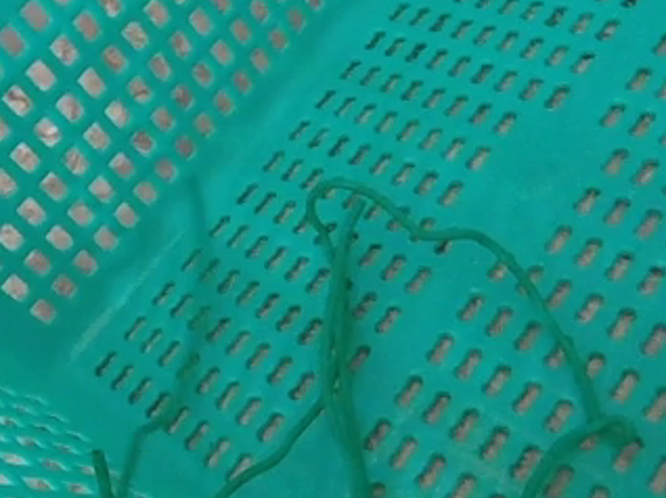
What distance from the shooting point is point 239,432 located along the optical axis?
9.34 inches

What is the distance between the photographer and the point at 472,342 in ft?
0.766

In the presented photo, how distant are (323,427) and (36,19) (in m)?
0.145

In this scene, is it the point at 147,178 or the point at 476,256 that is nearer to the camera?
the point at 476,256

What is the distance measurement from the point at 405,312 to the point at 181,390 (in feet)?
0.239

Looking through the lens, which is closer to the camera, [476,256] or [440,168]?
[476,256]

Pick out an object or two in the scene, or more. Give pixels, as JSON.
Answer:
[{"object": "green cable", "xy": [344, 325]}]

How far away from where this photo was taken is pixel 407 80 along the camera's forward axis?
29.2 centimetres

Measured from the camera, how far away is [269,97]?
299 mm

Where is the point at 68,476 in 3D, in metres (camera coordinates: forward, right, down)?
(0.194, -0.066, 0.056)

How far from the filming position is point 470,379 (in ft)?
0.747

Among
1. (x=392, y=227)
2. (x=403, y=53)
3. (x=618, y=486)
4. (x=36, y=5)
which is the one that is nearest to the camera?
(x=618, y=486)

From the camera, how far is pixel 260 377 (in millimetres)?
245

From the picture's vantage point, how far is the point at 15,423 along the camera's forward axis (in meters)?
0.211

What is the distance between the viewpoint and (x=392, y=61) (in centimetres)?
29.9

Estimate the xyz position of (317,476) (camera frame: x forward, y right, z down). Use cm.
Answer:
(22.4, -0.5, 6.3)

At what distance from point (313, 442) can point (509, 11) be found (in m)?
0.165

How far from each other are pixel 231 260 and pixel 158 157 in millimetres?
44
